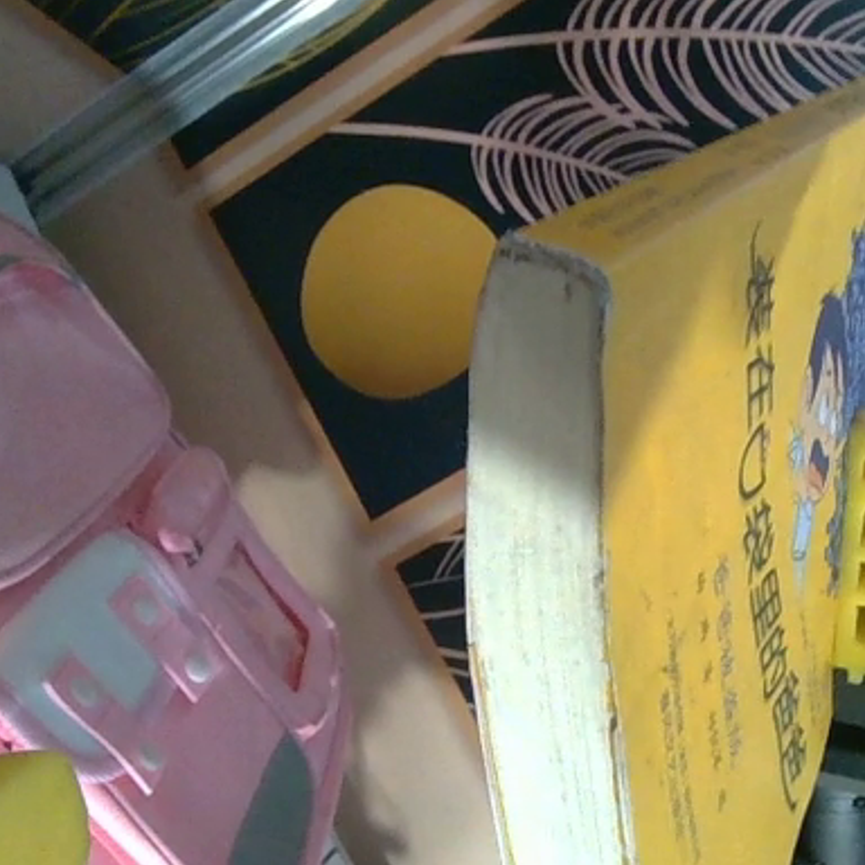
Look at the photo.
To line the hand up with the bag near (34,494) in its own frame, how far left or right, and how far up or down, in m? left: 0.186 m, then down: 0.090 m
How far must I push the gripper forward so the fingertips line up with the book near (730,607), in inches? around 1.8 in
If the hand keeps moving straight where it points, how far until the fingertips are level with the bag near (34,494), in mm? around 239 mm
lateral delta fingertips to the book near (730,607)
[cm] right: 3.4 cm
